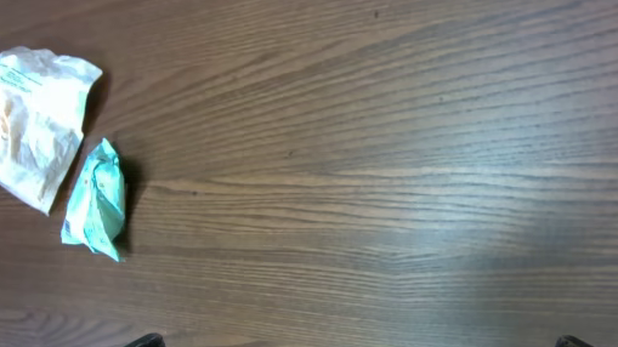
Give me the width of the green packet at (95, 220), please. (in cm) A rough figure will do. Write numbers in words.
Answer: Five centimetres.
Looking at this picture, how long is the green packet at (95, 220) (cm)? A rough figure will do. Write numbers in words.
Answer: Eleven centimetres.
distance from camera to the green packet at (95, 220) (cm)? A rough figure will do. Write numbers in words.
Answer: Forty-one centimetres.
